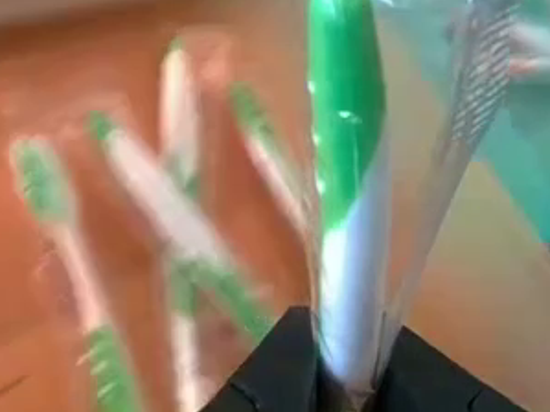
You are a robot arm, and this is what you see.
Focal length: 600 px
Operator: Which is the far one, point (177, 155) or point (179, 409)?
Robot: point (177, 155)
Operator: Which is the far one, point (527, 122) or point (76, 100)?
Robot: point (527, 122)
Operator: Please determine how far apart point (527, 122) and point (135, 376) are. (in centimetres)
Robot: 27.4 cm
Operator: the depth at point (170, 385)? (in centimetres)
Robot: 18.1 cm
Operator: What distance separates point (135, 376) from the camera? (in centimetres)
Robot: 17.8 cm
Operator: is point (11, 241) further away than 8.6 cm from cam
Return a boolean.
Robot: true
